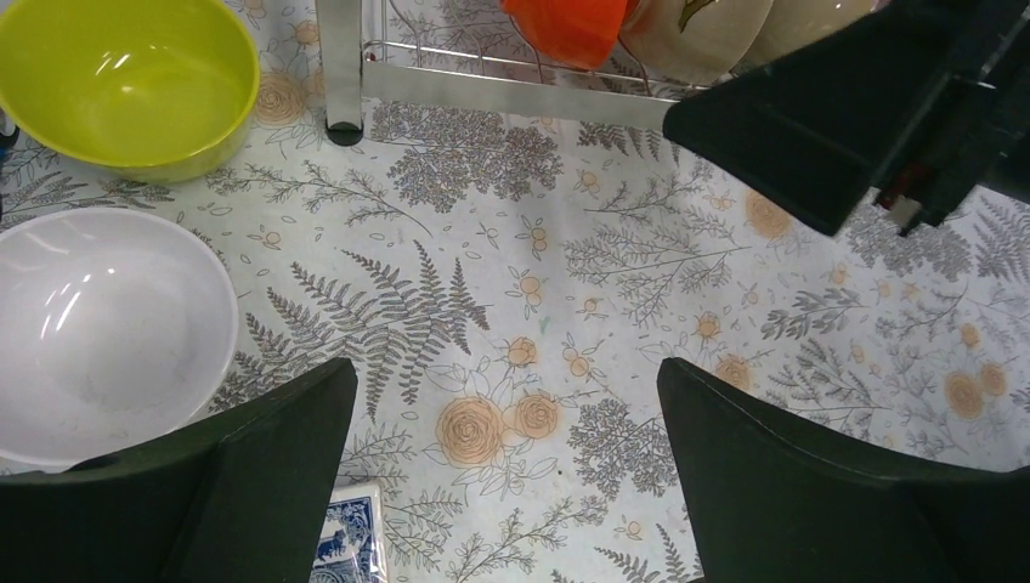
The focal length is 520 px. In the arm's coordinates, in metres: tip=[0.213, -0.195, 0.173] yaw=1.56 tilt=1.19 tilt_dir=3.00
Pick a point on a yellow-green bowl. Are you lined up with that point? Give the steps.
Yellow-green bowl: pixel (128, 72)
Where the gripper would land if it went straight down: (428, 409)
Gap right in the image ≈ -0.178 m
Gap up in the image ≈ 0.178 m
Image right, in the arm's axes = (cos(yaw), sin(yaw)) = (cos(1.56), sin(1.56)) = (0.011, 1.000)
Image up, in the arm's axes = (-sin(yaw), cos(yaw)) = (-1.000, 0.011)
Move = gap right * image right + gap up * image up = -0.178 * (0.011, 1.000) + 0.178 * (-1.000, 0.011) = (-0.180, -0.176) m
New position = tip + move = (0.213, -0.195) + (-0.180, -0.176) = (0.033, -0.371) m
Length of the move = sqrt((-0.180)^2 + (-0.176)^2) = 0.252 m
Lined up (within 0.02 m)? 0.252 >= 0.02, so no
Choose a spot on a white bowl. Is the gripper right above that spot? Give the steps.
White bowl: pixel (111, 328)
Where the gripper would land if it went straight down: (428, 409)
Gap right in the image ≈ -0.159 m
Gap up in the image ≈ 0.034 m
Image right, in the arm's axes = (cos(yaw), sin(yaw)) = (cos(1.56), sin(1.56)) = (0.011, 1.000)
Image up, in the arm's axes = (-sin(yaw), cos(yaw)) = (-1.000, 0.011)
Move = gap right * image right + gap up * image up = -0.159 * (0.011, 1.000) + 0.034 * (-1.000, 0.011) = (-0.036, -0.159) m
New position = tip + move = (0.213, -0.195) + (-0.036, -0.159) = (0.177, -0.354) m
Length of the move = sqrt((-0.036)^2 + (-0.159)^2) = 0.163 m
Lined up (within 0.02 m)? 0.163 >= 0.02, so no
